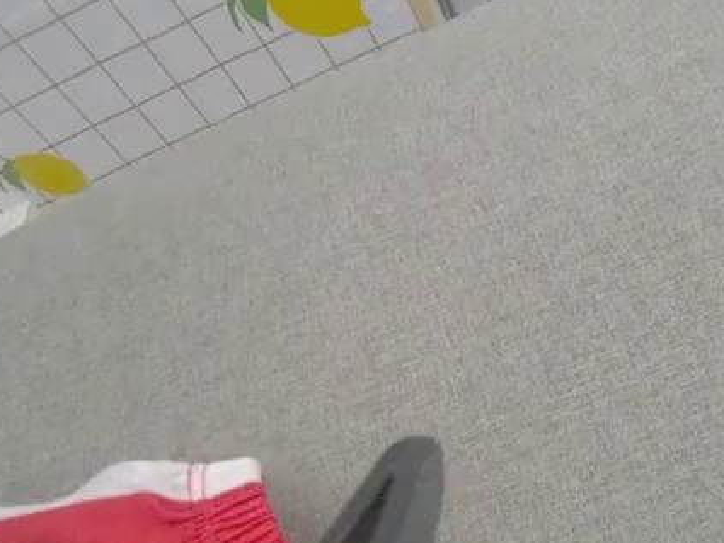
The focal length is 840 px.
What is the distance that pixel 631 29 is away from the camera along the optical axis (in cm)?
33.7

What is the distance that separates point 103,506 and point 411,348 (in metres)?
0.094

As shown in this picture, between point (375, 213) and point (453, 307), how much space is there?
6.6 cm

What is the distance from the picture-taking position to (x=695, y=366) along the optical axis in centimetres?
21.2

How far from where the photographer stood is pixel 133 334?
0.336 meters

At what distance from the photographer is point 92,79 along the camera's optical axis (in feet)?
3.037

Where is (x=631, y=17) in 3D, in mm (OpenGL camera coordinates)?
(109, 104, -343)

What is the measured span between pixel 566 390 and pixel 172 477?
10.4 cm

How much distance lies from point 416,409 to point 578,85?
15.1 centimetres

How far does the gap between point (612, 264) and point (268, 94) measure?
0.733 m

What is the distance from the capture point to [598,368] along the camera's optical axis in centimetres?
22.6

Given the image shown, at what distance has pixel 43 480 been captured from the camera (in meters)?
0.300

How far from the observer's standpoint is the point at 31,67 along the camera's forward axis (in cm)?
91.5

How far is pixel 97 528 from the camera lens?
223 millimetres

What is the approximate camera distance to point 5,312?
1.300 ft

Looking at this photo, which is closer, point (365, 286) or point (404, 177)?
point (365, 286)

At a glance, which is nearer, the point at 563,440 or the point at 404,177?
the point at 563,440

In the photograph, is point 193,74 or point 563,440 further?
point 193,74

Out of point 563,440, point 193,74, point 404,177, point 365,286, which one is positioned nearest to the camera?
point 563,440

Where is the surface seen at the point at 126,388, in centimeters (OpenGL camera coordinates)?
(-7.8, -4.1, -31.3)

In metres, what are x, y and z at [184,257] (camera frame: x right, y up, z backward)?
(-0.066, 0.004, -0.358)

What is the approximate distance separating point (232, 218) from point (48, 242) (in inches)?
4.32

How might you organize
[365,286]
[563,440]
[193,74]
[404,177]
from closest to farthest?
[563,440], [365,286], [404,177], [193,74]
